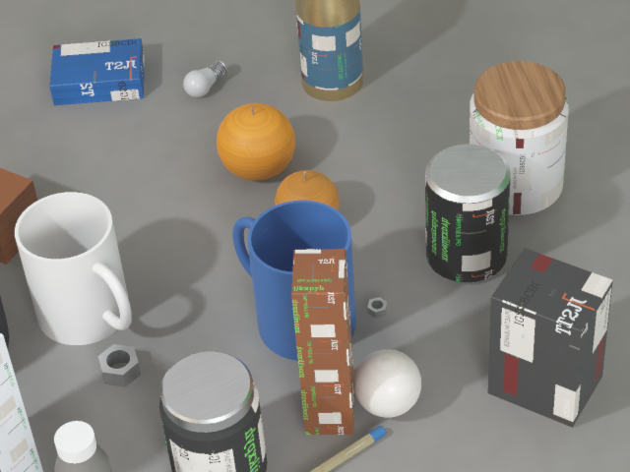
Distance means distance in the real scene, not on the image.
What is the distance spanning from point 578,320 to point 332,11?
0.46 m

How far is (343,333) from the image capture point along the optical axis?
1279 mm

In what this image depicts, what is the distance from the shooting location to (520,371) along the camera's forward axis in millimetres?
1349

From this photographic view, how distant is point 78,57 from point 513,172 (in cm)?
48.8

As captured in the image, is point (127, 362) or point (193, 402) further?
point (127, 362)

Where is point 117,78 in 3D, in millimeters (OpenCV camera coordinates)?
(-201, -161, 1669)

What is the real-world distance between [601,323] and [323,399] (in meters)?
0.23

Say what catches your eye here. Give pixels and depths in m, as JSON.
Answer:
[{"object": "ball", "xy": [387, 383], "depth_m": 1.343}]

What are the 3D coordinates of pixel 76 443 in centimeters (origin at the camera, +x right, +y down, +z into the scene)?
(-17.9, 15.6, 122.9)

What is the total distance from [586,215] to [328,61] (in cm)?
30.1

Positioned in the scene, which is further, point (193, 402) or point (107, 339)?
point (107, 339)

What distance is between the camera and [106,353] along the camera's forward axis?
56.15 inches

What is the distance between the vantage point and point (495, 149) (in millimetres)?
1481

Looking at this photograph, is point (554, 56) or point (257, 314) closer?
point (257, 314)

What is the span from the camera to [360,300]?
1476mm

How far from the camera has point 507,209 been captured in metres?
1.44

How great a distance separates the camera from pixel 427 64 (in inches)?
66.91

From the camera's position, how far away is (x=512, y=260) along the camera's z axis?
150.0cm
